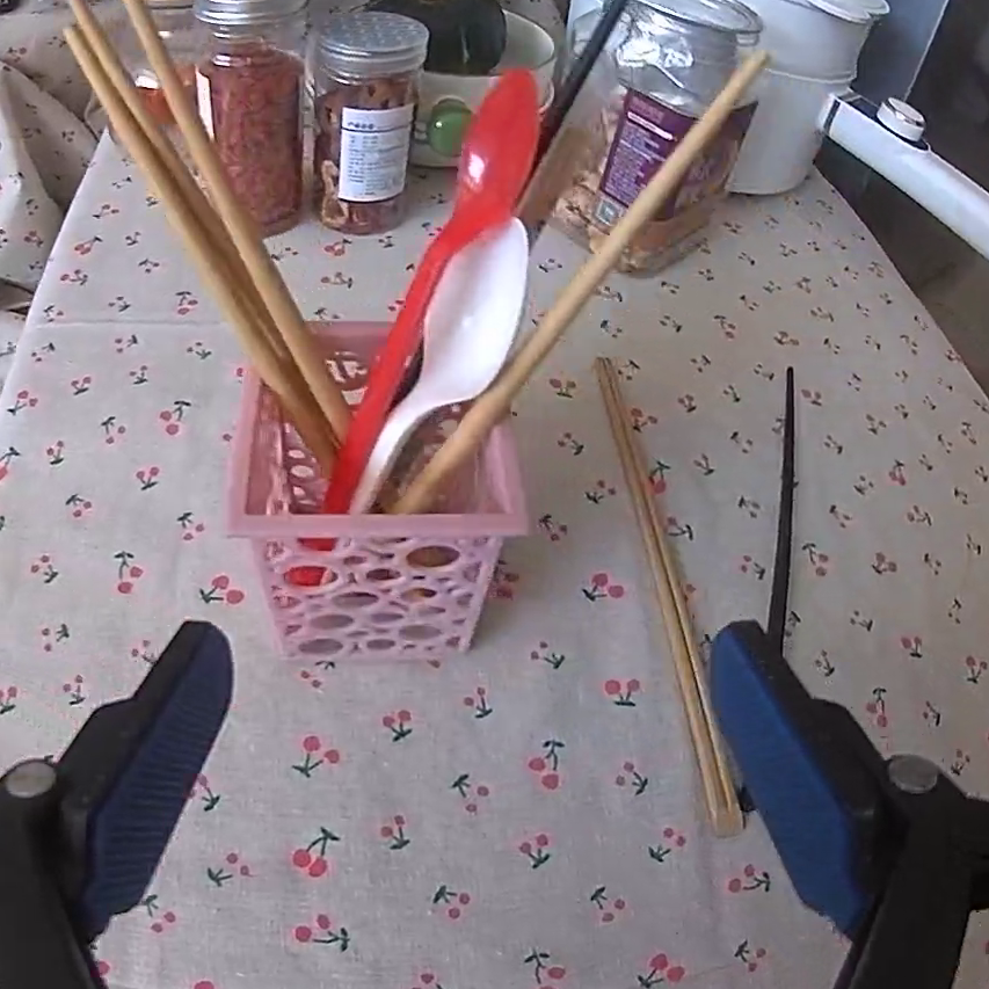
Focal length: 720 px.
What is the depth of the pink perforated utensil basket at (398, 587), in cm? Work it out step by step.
True size: about 7.6 cm
Edge pixels: (226, 504), (498, 563)
Apparent size = sqrt((498 - 226)^2 + (563 - 504)^2) = 278 px
Distance = focal length * true size / apparent size = 720 * 7.6 / 278 = 19.7 cm
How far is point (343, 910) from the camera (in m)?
0.19
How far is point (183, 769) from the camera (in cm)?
8.9
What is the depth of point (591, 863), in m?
0.21
